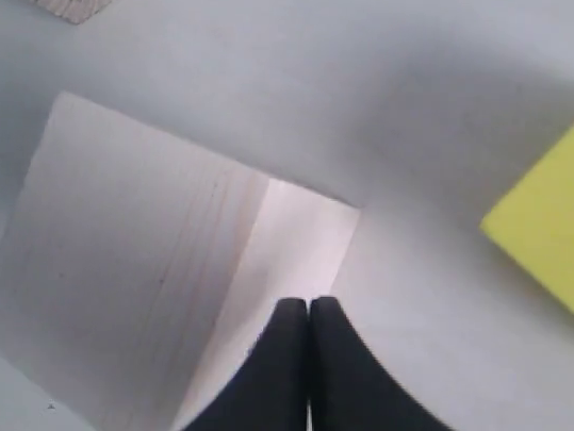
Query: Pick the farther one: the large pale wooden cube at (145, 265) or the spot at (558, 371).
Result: The spot at (558, 371) is further away.
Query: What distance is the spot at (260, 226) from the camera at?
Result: Around 13.0 cm.
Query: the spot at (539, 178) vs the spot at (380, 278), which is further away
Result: I'd go with the spot at (380, 278).
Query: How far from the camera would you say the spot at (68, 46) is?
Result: I'd estimate 27.2 cm.
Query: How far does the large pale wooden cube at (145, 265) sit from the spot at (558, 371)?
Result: Just about 13.2 cm.
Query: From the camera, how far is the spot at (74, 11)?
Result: Its depth is about 26.2 cm.
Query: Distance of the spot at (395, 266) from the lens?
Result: Around 19.2 cm.
